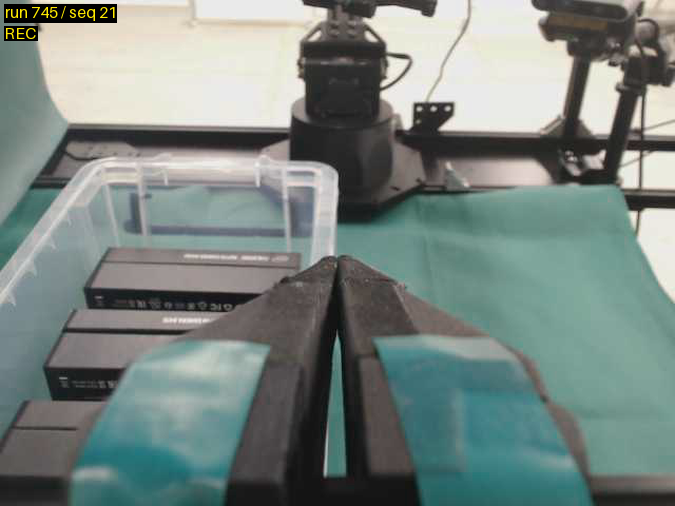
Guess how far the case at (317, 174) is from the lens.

49 centimeters.

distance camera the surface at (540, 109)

224 centimeters.

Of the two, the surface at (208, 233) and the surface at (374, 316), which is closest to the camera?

The surface at (374, 316).

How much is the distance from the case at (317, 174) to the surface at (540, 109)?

194 centimeters.

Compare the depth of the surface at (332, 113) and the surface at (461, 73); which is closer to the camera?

The surface at (332, 113).

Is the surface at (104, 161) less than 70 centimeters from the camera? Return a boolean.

True

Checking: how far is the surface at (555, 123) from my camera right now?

83 centimeters.

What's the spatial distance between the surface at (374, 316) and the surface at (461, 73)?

260 centimeters.

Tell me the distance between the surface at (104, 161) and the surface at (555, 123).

57 centimeters.

